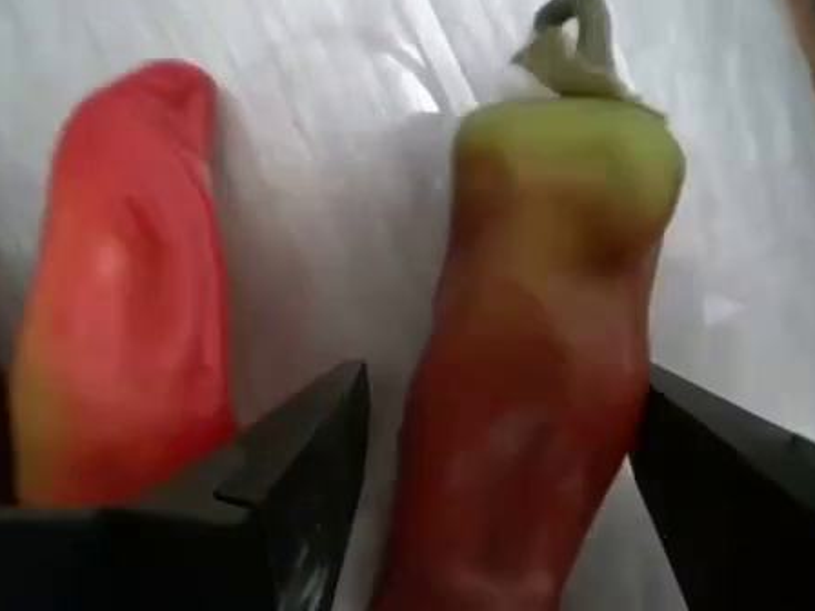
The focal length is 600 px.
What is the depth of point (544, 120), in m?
0.079
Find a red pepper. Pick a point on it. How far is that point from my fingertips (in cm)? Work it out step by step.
Where the fingertips would meet: pixel (493, 388), depth ~ 10.9 cm
Red pepper: pixel (122, 413), depth ~ 7.2 cm
Forward = object depth - fingertip depth = 7.2 - 10.9 = -3.7 cm
Right of the fingertips ~ -4.9 cm
Down from the fingertips ~ -0.3 cm
Distance = sqrt(forward**2 + right**2 + down**2) = sqrt((-3.7)**2 + (-4.9)**2 + (-0.3)**2) = 6.1 cm
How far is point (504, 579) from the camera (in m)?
0.082
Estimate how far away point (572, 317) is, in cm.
7.8
